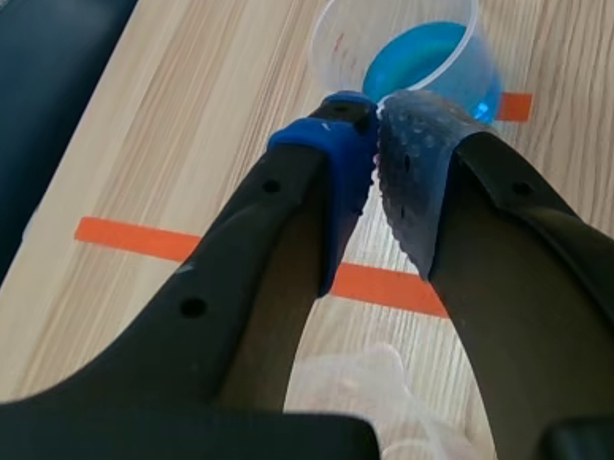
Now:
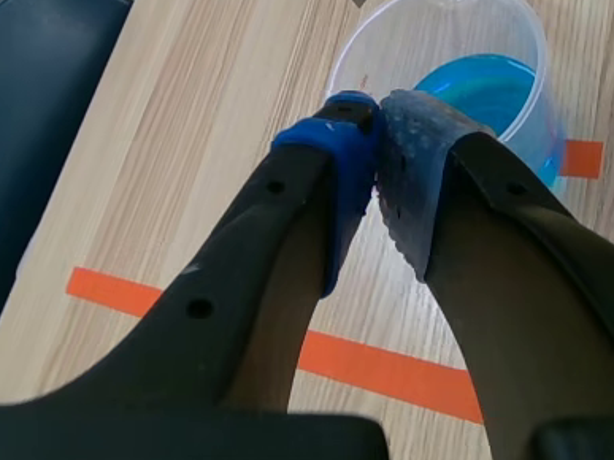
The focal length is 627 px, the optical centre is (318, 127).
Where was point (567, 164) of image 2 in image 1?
[503, 111]
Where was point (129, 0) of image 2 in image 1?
out of view
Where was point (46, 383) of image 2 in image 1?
[55, 314]
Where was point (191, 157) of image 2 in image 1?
[190, 121]
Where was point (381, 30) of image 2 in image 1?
out of view
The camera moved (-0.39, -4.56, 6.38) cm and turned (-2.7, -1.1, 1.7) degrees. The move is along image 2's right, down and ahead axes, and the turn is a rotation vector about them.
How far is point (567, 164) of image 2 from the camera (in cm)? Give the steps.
In image 1: (503, 111)
Lens distortion: small
With the camera's turn undone = (503, 111) rotated by (2.7, 1.1, -1.7) degrees = (516, 75)
Parallax in y = 75 − 164 = -89 px
Pixels from centre = 75 − 127 = -52 px
Depth = (focal length × move down − pixels from centre × move ahead) ÷ parallax = (627 × (-4.56) − (-52) × 6.38) ÷ (-89) = (-2859.12 − (-331.76)) ÷ (-89) = -2527.36 ÷ (-89) = 28.4 cm
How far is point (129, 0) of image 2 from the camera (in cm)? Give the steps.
In image 1: out of view, so can't triangulate
Depth ≈ 56.6 cm
